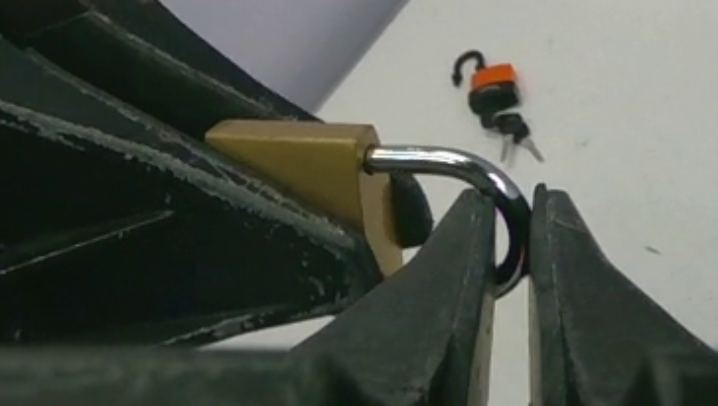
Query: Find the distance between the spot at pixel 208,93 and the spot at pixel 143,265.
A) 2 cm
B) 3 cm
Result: B
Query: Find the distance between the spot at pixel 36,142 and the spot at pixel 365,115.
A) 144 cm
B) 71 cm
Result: B
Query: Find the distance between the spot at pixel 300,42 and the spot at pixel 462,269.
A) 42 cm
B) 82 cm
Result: B
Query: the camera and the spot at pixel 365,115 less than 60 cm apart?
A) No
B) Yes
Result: A
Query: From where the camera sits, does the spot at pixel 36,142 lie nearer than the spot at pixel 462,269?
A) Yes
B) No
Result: B
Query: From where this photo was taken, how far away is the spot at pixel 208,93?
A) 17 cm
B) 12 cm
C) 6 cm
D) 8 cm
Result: A
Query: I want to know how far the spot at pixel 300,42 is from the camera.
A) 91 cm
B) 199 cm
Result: A
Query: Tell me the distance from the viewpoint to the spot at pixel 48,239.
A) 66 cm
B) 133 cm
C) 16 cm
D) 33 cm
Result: C
